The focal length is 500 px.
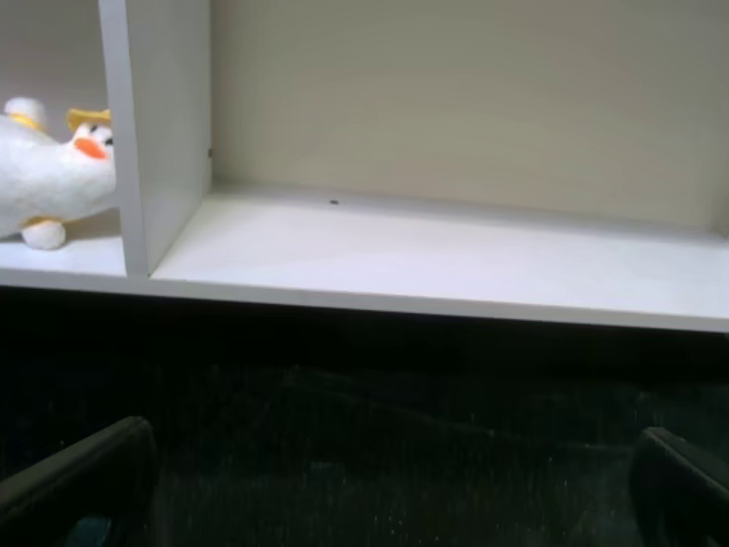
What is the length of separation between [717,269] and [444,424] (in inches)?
11.41

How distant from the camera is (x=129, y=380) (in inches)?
14.28

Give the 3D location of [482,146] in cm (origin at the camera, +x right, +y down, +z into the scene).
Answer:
(11.3, -12.1, 47.1)

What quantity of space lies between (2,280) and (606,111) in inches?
19.42

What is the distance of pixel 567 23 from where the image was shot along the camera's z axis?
423 millimetres

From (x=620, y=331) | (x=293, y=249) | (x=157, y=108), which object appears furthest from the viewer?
(x=620, y=331)

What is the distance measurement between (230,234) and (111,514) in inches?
11.76

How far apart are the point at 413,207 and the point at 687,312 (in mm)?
242

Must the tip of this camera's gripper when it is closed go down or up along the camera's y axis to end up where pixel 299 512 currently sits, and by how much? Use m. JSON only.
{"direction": "down", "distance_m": 0.102}

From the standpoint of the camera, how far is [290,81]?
0.442 m

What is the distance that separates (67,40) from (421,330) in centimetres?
37.9

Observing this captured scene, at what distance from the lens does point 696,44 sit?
432mm

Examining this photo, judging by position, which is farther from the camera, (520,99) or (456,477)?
(520,99)

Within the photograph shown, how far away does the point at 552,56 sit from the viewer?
436 mm

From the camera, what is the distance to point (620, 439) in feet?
1.132

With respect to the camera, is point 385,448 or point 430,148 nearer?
point 385,448

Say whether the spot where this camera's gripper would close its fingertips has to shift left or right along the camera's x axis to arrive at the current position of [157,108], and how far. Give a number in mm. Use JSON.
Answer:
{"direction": "left", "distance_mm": 129}

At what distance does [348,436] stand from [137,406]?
143 mm

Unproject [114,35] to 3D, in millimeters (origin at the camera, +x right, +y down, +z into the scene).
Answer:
(-122, -117, 252)

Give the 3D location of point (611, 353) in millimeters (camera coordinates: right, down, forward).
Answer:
(230, 74, 448)

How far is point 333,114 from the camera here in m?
0.456

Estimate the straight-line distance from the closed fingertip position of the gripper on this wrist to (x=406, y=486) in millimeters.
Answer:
222

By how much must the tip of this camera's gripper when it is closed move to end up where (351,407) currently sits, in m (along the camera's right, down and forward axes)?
(-0.015, 0.065, 0.257)

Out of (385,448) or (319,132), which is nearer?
(385,448)

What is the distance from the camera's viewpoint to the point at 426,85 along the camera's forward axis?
44.5cm

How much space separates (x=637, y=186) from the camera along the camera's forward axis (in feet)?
1.616

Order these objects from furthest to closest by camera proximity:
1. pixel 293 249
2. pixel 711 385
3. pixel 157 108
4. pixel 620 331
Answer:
1. pixel 620 331
2. pixel 711 385
3. pixel 293 249
4. pixel 157 108
